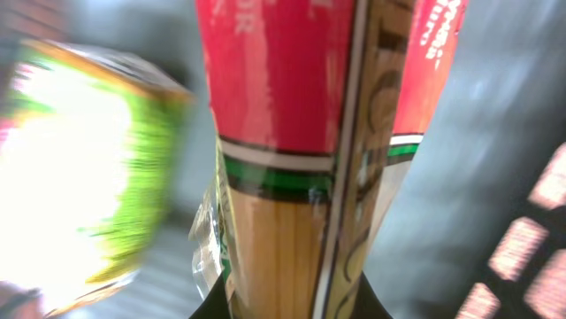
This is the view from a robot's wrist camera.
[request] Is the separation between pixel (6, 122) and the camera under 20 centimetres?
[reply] yes
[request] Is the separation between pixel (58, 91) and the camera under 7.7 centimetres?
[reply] no
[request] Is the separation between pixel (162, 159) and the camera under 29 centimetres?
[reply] yes
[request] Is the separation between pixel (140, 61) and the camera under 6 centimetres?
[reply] no
